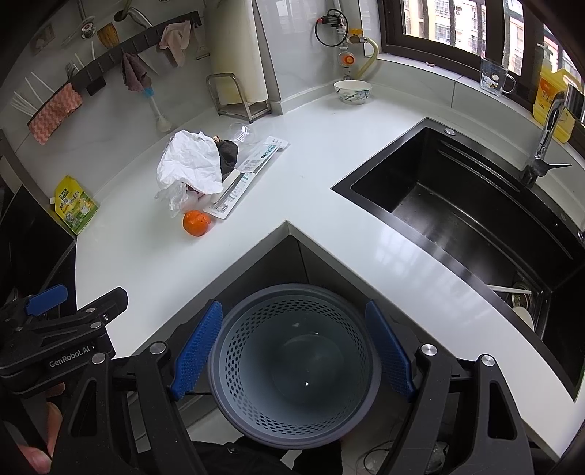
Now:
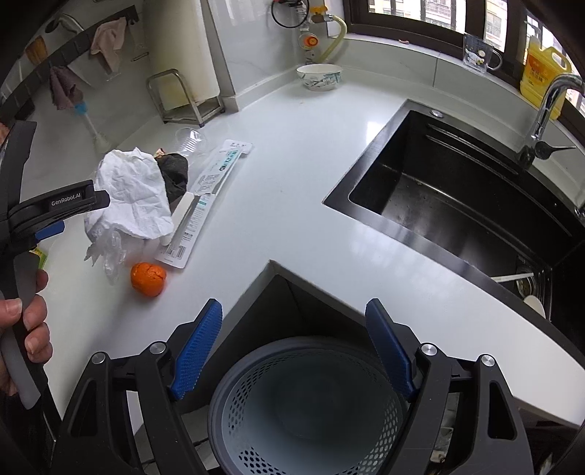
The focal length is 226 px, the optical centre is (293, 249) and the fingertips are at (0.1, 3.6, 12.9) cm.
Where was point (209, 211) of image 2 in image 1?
[249, 184]
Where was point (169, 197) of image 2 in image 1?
[222, 170]
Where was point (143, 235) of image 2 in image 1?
[200, 190]
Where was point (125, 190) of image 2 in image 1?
[190, 159]
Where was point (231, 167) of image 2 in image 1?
[270, 156]
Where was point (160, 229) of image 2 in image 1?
[213, 189]
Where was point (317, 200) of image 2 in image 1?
[328, 186]
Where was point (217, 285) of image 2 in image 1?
[245, 233]
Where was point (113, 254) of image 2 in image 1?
[178, 198]
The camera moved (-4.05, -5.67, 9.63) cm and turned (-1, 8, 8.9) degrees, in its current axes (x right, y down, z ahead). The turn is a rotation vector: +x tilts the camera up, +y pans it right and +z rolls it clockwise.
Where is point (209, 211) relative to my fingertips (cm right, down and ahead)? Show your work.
Same point in image 1: (249, 184)
Lens distortion: small
With the camera's turn undone = (249, 184) rotated by (1, -8, -8.9) degrees = (204, 187)
Shift in y = 187 - 211 = -24 px
Pixels from centre = 187 - 249 = -62 px
Depth = (focal length · move down - pixels from centre · move ahead) / shift = (226 · (-5.67) - (-62) · 9.63) / (-24) = (-1281.42 - (-597.06)) / (-24) = -684.36 / (-24) = 28.5 cm
Right of the camera ≈ -11.3 cm
Down from the camera ≈ -5.0 cm
Offset = (right, down, depth) - fingertips = (-11.3, -5.0, 28.5) - (0.1, 3.6, 12.9) = (-11.4, -8.6, 15.6) cm
Would the fingertips close on that exact spot? no
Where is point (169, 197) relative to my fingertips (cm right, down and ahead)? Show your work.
Same point in image 1: (222, 170)
Lens distortion: large, but it mostly cancels out here
With the camera's turn undone = (222, 170) rotated by (1, -8, -8.9) degrees = (172, 176)
Shift in y = 176 - 197 = -21 px
Pixels from centre = 176 - 249 = -73 px
Depth = (focal length · move down - pixels from centre · move ahead) / shift = (226 · (-5.67) - (-73) · 9.63) / (-21) = (-1281.42 - (-702.99)) / (-21) = -578.43 / (-21) = 27.5 cm
Right of the camera ≈ -17.4 cm
Down from the camera ≈ -7.3 cm
Offset = (right, down, depth) - fingertips = (-17.4, -7.3, 27.5) - (0.1, 3.6, 12.9) = (-17.5, -10.9, 14.6) cm
Would the fingertips close on that exact spot? no
